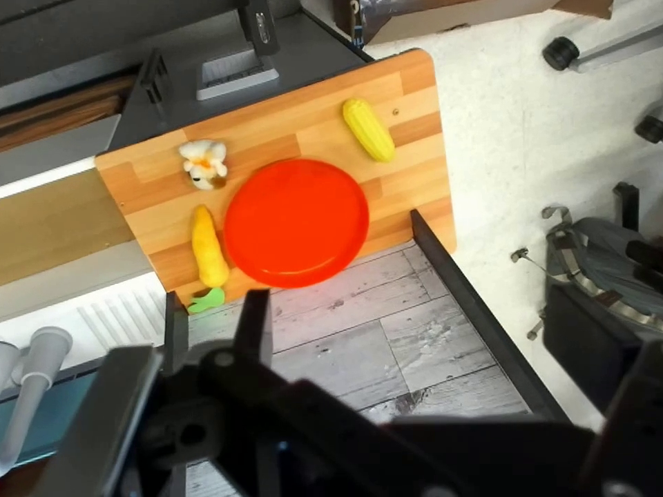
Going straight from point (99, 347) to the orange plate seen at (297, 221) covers 32.3 cm.
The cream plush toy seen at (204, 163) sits 55.0 cm from the camera.
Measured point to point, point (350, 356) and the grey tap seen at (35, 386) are 37.6 cm apart.
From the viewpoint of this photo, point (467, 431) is 9.4 cm away.
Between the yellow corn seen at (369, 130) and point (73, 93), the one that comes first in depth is the yellow corn seen at (369, 130).
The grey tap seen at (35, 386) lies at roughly 59.5 cm from the camera.
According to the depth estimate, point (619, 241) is 130.6 cm from the camera.
